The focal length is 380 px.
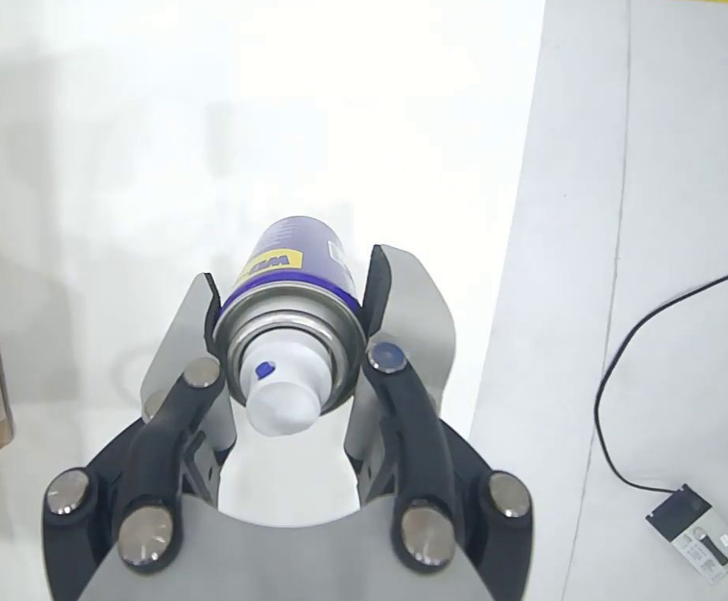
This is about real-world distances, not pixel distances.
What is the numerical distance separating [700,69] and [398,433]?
111.8 cm

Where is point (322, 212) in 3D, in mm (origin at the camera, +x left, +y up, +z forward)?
(24, 50, 221)

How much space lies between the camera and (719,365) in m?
0.937

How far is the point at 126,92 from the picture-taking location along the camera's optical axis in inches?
7.52

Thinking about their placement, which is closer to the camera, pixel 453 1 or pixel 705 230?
pixel 453 1

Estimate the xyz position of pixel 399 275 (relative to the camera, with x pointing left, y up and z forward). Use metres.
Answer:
(-0.010, 0.006, 0.111)

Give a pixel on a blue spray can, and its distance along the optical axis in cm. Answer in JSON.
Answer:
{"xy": [293, 304], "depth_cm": 9.9}

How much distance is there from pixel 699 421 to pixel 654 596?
0.518 metres

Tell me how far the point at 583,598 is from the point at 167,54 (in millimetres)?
1430

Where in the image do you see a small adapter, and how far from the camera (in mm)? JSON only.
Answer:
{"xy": [697, 534], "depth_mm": 1009}

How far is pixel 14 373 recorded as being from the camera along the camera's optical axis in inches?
9.25

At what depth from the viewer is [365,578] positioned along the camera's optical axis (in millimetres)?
59

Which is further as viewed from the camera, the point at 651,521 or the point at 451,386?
the point at 651,521

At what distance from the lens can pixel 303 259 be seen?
11.5cm

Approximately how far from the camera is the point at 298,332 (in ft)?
0.317

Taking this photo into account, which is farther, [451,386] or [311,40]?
[451,386]

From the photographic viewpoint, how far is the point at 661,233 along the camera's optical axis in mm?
851

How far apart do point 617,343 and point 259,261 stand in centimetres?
97.7

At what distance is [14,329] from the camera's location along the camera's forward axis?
0.741 feet
